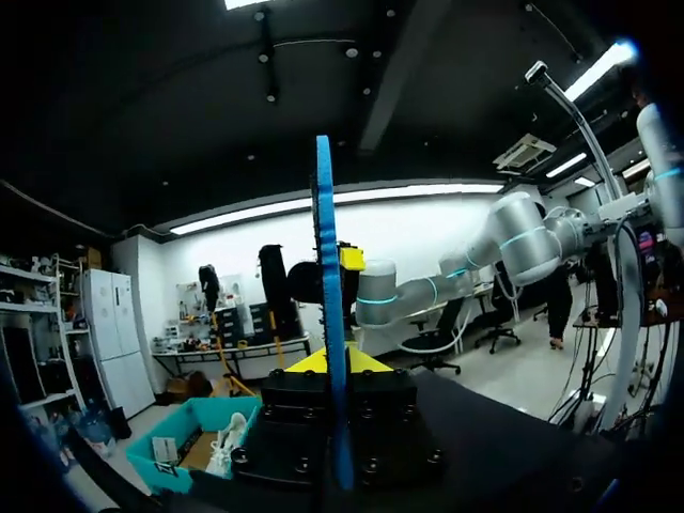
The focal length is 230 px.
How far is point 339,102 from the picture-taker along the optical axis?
2150mm

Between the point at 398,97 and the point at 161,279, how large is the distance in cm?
423.7

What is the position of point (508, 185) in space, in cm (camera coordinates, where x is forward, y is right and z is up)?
(370.1, 367.3, 167.3)

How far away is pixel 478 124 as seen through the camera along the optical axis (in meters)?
2.685

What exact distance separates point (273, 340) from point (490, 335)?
2.959 m

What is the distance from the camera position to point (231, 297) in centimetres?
300.6

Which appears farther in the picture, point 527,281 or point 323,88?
point 323,88

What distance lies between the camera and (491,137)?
9.910ft

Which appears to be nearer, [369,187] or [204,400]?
[204,400]

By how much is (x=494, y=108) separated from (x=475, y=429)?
3.851 m

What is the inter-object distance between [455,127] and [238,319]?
4.283 m

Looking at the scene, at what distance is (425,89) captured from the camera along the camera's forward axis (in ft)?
6.576

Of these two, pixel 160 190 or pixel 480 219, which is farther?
pixel 480 219

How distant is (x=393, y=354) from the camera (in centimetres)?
313.3

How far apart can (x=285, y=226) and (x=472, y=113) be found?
3438 mm

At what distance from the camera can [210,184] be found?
282.3 centimetres

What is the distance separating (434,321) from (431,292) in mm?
2746

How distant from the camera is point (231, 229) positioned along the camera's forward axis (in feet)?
10.618

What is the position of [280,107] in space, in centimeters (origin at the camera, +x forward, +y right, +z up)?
(203.8, -66.2, 173.5)

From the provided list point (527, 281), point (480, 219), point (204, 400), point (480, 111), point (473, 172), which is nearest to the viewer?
point (527, 281)

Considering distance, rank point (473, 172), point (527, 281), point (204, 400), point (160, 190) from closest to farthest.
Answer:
point (527, 281), point (204, 400), point (160, 190), point (473, 172)

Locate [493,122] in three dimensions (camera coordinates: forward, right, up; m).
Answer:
(2.565, 2.562, 2.333)

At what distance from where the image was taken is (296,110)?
7.082 feet
